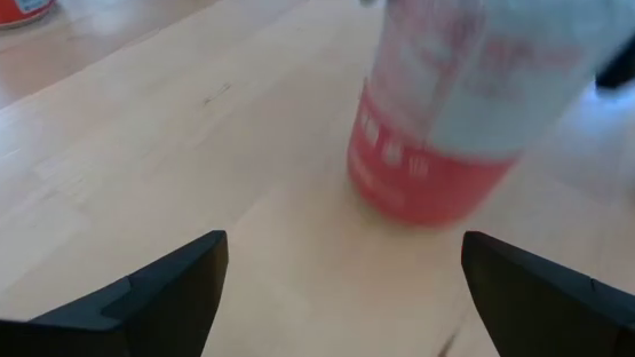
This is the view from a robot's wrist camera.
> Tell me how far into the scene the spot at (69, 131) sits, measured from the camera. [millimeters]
182 mm.
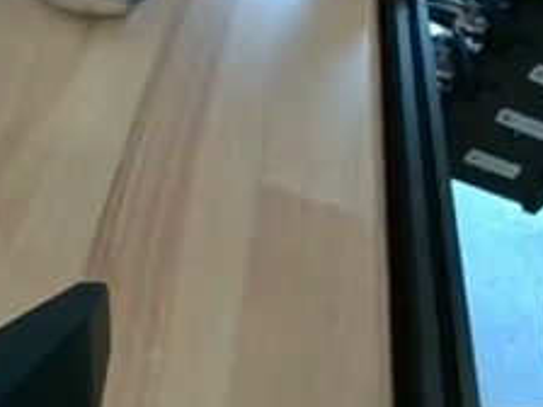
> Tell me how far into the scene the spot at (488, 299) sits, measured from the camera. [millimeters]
1508 mm.
